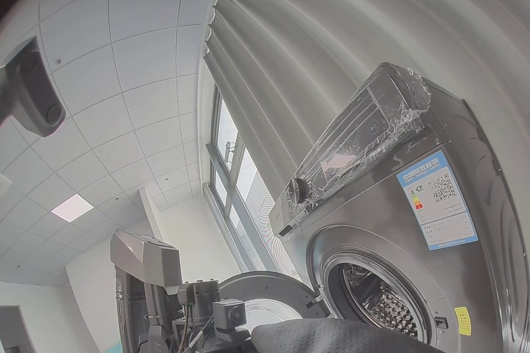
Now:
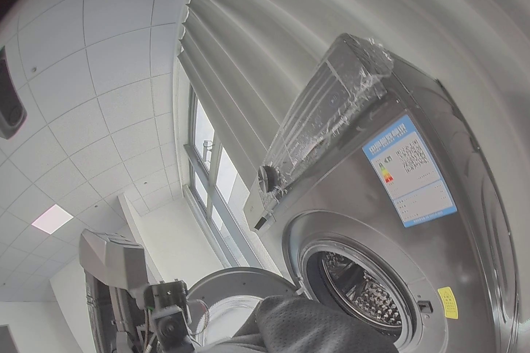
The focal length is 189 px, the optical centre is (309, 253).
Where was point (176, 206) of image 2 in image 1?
[195, 203]
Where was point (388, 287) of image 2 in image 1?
[407, 302]
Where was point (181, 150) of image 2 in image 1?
[203, 150]
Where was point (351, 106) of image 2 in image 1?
[390, 136]
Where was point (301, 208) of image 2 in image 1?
[330, 221]
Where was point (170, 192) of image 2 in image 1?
[190, 189]
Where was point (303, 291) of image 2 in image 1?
[322, 298]
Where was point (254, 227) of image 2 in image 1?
[279, 233]
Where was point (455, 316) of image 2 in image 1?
[468, 333]
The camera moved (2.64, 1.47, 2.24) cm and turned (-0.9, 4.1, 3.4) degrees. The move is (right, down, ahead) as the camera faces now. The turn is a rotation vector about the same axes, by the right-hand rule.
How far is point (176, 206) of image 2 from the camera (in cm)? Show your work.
Match in image 1: (195, 203)
Lens distortion: too large to triangulate
Depth ≈ 354.1 cm
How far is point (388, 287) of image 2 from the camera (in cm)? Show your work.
Match in image 1: (407, 302)
Lens distortion: too large to triangulate
Depth ≈ 29.8 cm
